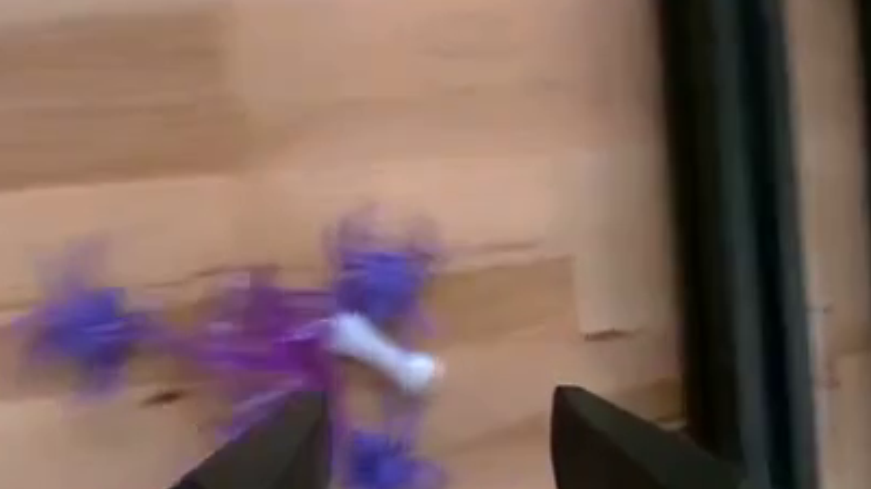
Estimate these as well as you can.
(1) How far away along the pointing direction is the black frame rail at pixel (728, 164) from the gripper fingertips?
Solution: Approximately 6.0 centimeters.
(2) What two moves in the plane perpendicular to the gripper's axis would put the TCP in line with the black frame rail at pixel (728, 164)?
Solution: Go 6.6 centimeters right and 2.8 centimeters up.
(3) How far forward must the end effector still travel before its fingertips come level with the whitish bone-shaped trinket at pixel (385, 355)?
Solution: About 4.6 centimeters.
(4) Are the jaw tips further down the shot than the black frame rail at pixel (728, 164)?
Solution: Yes.
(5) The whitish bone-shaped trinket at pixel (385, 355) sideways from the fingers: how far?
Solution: Around 1.0 centimeters left.
